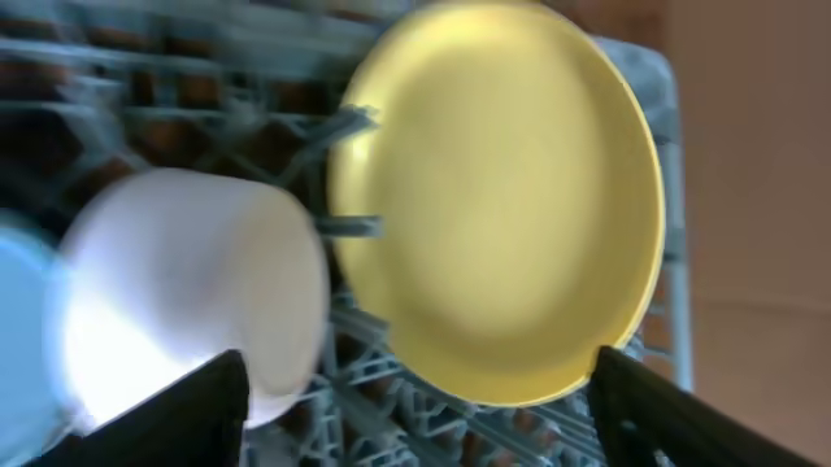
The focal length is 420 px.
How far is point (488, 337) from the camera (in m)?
0.228
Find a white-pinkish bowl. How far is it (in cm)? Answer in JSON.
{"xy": [182, 305], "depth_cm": 14.2}
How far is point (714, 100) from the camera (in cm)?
47.1
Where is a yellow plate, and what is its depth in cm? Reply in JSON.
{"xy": [500, 195], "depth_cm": 22.8}
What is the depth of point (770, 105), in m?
0.429
